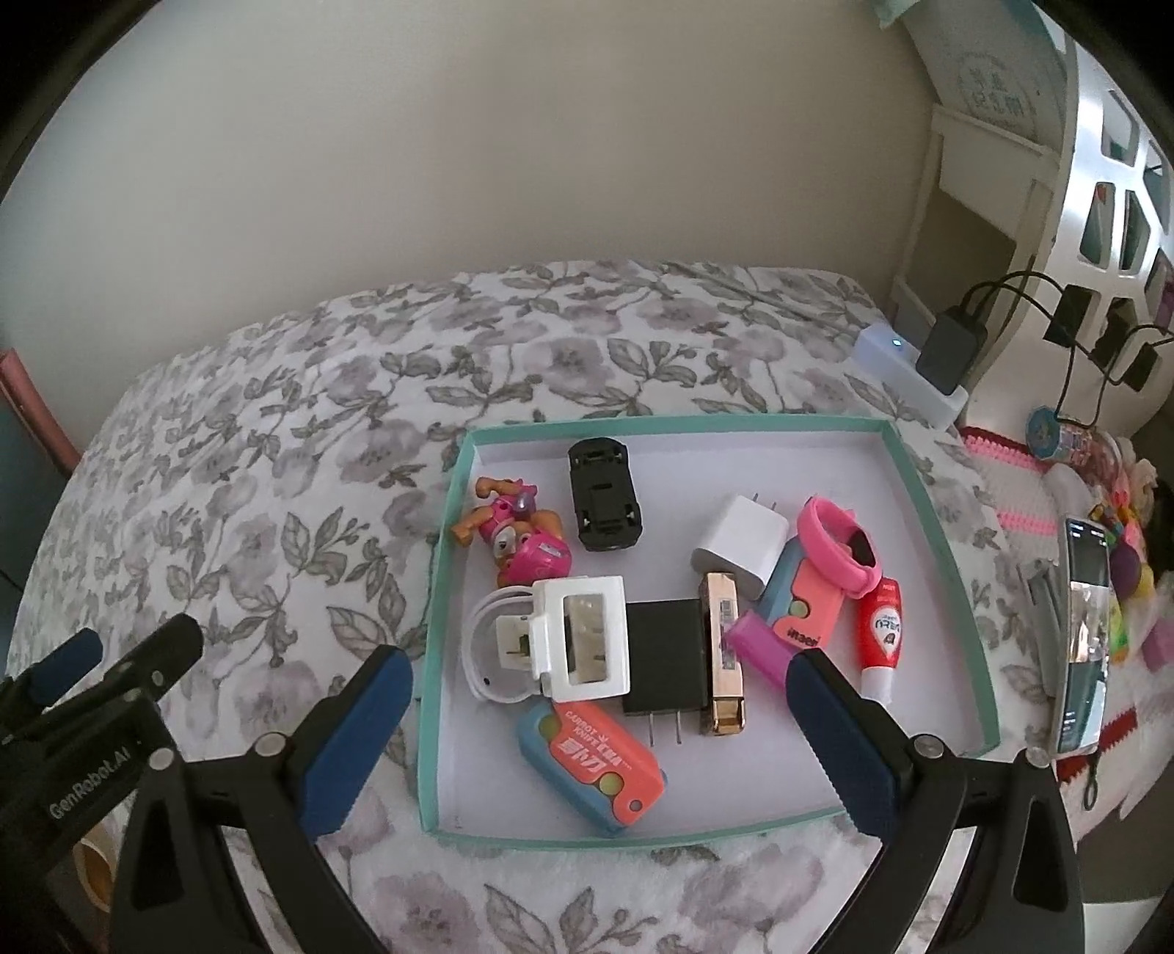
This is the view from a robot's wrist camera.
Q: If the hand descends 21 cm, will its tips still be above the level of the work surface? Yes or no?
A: no
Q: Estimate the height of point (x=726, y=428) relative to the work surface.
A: 2.0 cm
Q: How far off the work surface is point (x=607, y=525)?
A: 2.9 cm
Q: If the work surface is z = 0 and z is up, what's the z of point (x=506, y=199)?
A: 7.7 cm
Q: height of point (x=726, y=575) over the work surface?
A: 2.3 cm
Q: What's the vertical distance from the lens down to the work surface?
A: 23.0 cm
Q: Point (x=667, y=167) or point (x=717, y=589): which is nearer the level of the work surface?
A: point (x=717, y=589)
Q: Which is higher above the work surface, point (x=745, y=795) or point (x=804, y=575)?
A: point (x=804, y=575)
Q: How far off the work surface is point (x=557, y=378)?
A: 0.0 cm
